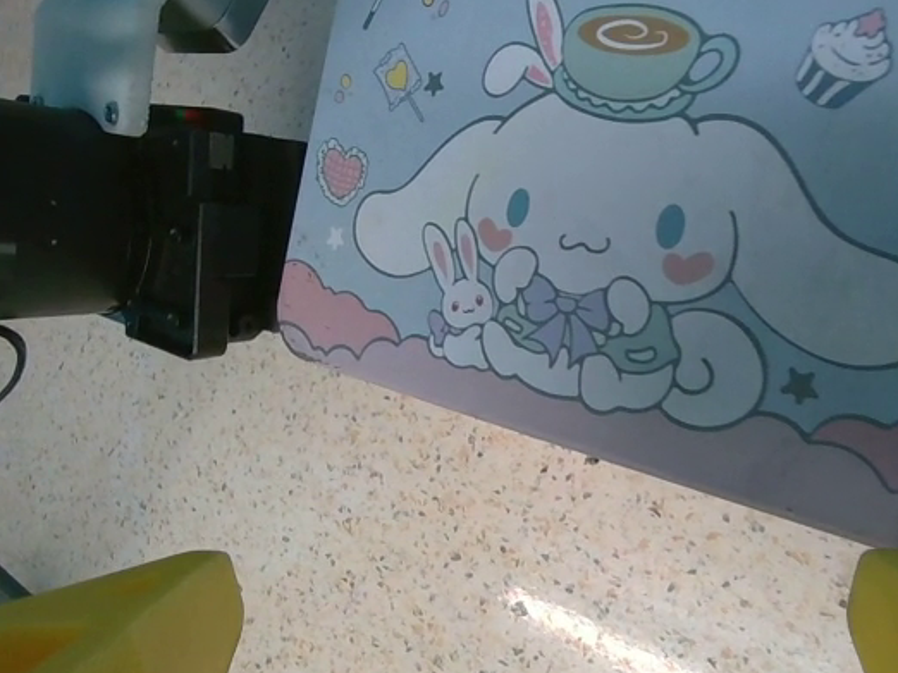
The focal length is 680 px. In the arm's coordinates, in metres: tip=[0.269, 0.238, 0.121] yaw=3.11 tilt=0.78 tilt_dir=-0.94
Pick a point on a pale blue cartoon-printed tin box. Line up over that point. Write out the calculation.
Pale blue cartoon-printed tin box: at (702, 121)
Going straight down, the gripper lands at: (746, 501)
Offset right in the image ≈ 0.015 m, ignoring height (the point only appears left of the landing spot because of the viewpoint)
Offset up in the image ≈ 0.076 m
Image right, in the arm's axes = (cos(yaw), sin(yaw)) = (cos(3.11), sin(3.11)) = (-1.000, 0.032)
Image up, in the arm's axes = (-sin(yaw), cos(yaw)) = (-0.032, -1.000)
Move = offset right * image right + offset up * image up = 0.015 * (-1.000, 0.032) + 0.076 * (-0.032, -1.000) = (-0.017, -0.076) m
Target = tip + move = (0.269, 0.238) + (-0.017, -0.076) = (0.252, 0.162) m
Length of the move = sqrt((-0.017)^2 + (-0.076)^2) = 0.078 m
Lined up before moving (within 0.02 m)? 0.078 >= 0.02, so no
